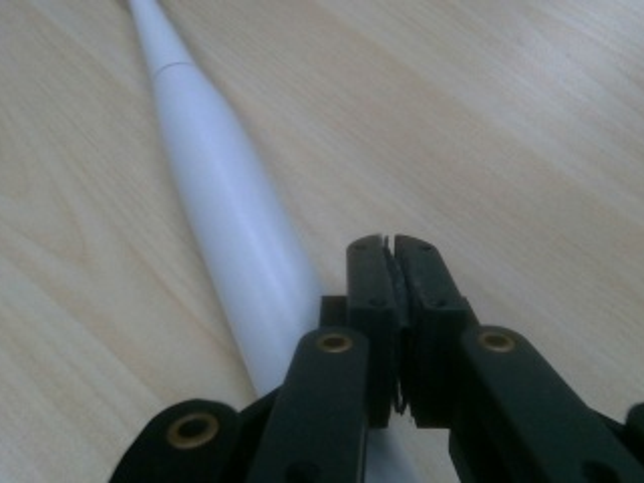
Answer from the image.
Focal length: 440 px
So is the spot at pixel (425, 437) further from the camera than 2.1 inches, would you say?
Yes.

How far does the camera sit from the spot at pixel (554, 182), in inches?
5.9 inches.

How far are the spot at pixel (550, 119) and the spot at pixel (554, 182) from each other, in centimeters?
2.8 centimeters.

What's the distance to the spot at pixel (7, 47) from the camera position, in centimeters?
16.3 centimeters.

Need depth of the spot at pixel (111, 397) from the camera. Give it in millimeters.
118 millimeters.

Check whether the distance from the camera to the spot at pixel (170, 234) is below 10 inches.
Yes.

